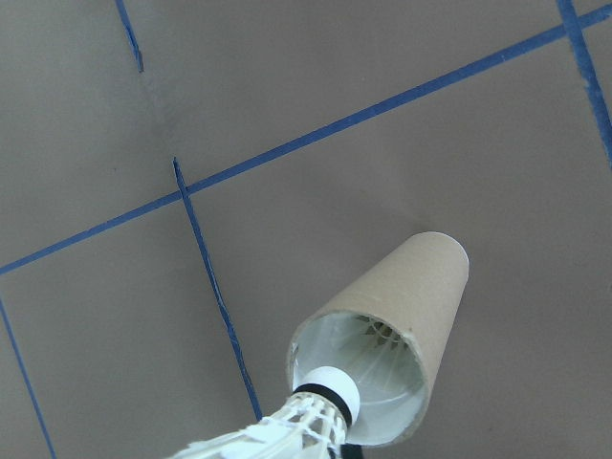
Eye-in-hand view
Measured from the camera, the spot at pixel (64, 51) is 54cm away.
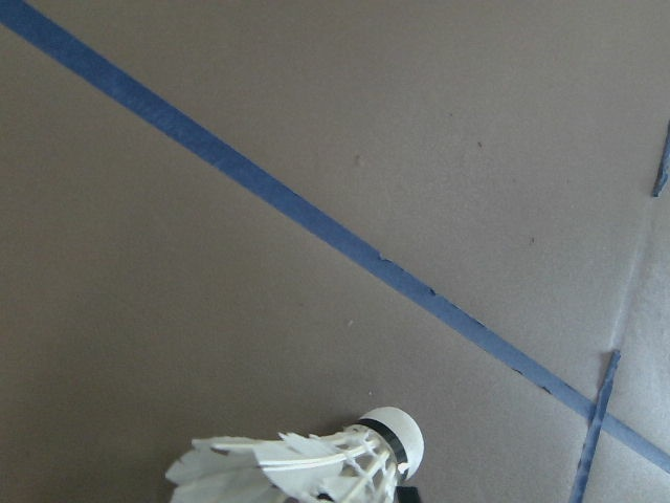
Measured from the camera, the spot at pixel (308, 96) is 21cm away.
